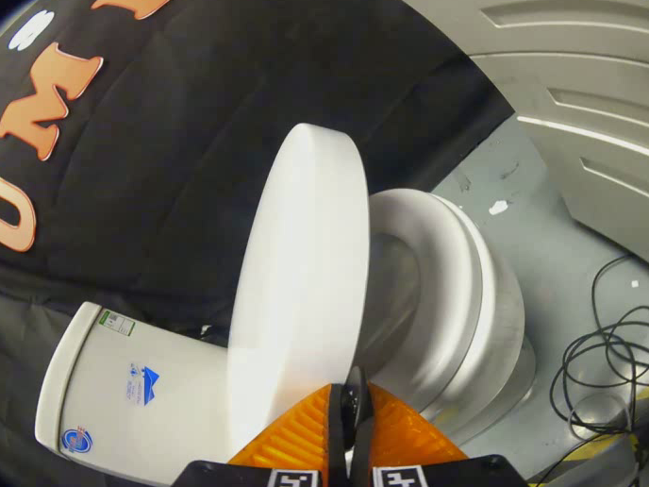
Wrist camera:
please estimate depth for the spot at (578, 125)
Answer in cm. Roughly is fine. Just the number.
22

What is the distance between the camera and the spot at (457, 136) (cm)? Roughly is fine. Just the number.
106

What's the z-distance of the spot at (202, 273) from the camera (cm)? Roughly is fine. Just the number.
114

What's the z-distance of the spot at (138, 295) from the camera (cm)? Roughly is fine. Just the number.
110

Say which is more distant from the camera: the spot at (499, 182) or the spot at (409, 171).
spot at (409, 171)

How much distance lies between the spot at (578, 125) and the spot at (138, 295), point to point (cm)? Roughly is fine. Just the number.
145

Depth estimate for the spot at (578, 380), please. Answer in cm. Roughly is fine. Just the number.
34

